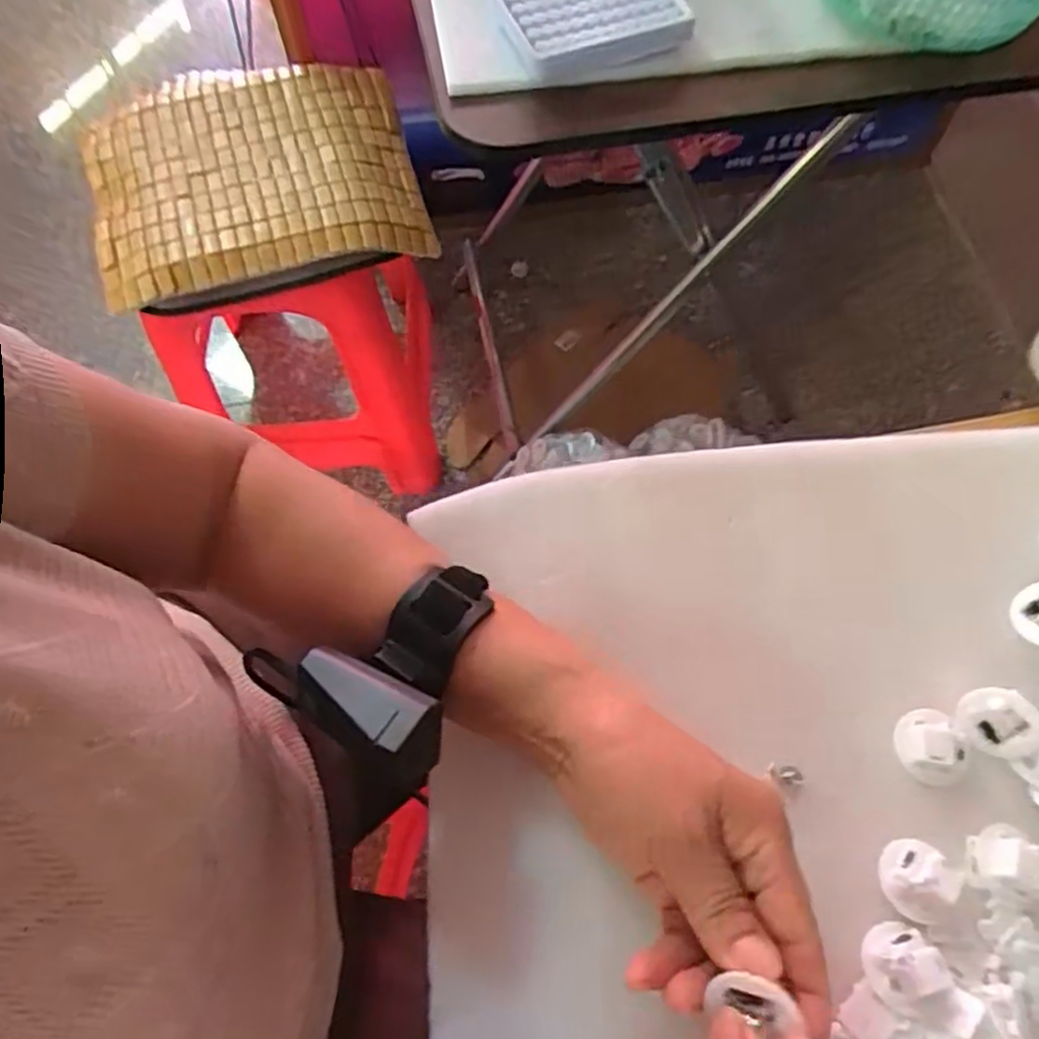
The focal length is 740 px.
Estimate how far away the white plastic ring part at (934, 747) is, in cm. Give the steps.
Edges: (929, 708), (929, 786)
Physical size ≈ 3.5 cm
Apparent size = 786 − 708 = 78 px
Depth = focal length × physical size ÷ apparent size = 740 × 3.5 ÷ 78 = 33.2 cm
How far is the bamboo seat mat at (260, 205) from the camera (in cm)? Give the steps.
Edges: (93, 216), (407, 146)
Physical size ≈ 37.7 cm
Apparent size = √((407 − 93)² + (216 − 146)²) = 322 px
Depth = focal length × physical size ÷ apparent size = 740 × 37.7 ÷ 322 = 86.6 cm
